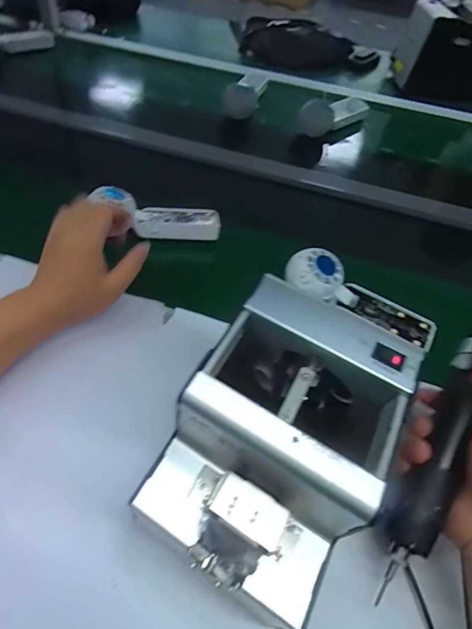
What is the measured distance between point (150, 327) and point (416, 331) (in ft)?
0.97

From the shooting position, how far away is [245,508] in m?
0.26

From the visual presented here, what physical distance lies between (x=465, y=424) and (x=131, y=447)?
0.940ft

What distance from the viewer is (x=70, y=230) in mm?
372

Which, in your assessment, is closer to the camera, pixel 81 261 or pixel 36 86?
pixel 81 261

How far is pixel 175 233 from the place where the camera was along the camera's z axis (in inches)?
20.09

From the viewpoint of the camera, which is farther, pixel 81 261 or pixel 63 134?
pixel 63 134

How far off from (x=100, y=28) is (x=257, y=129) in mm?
550

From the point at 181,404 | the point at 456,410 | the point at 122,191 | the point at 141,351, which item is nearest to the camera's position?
the point at 181,404

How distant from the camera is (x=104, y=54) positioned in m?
0.99

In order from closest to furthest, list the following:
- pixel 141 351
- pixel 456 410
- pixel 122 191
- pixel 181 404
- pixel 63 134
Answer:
pixel 181 404 < pixel 456 410 < pixel 141 351 < pixel 122 191 < pixel 63 134

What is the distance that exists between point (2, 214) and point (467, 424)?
860 millimetres

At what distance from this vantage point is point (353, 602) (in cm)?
32.4

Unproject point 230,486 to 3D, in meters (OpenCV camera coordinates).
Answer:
(-0.005, 0.108, 0.267)

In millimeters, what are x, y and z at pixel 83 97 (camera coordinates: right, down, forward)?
(-425, -609, 1040)

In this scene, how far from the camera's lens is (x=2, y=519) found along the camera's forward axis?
13.34 inches

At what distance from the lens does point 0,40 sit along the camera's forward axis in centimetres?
77.4

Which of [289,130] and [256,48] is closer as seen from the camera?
[289,130]

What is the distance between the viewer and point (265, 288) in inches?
11.89

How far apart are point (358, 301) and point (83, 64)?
972 mm

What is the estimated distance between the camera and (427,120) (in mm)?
950

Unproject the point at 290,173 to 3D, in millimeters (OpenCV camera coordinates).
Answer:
(94, -253, 705)

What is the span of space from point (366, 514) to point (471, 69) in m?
0.98
